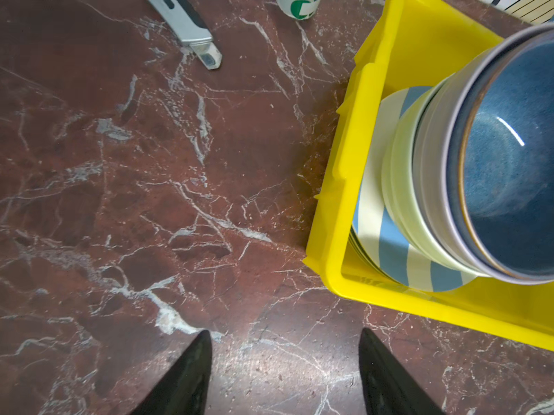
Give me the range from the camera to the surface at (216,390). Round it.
24 cm
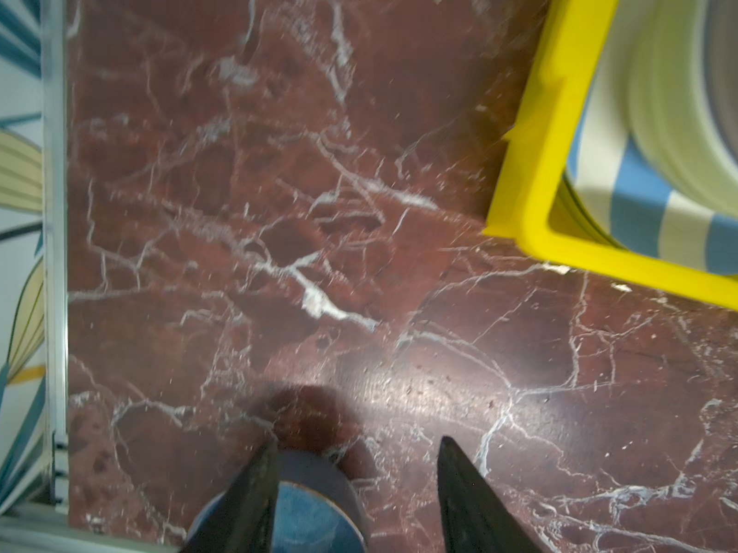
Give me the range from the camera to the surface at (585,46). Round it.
14 cm
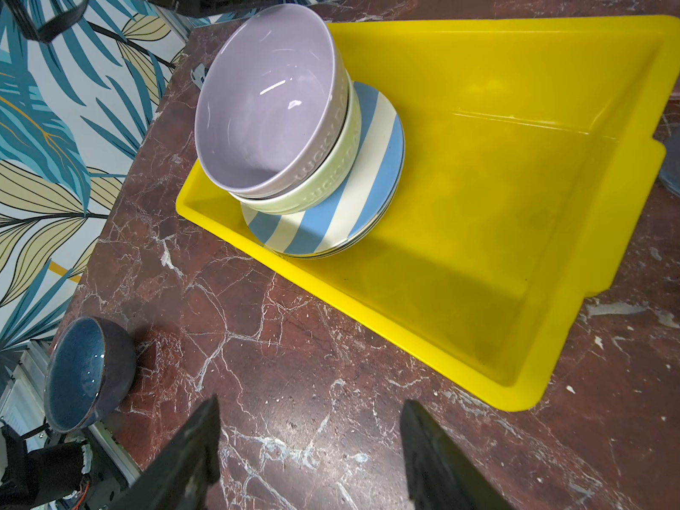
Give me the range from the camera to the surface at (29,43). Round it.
43 cm
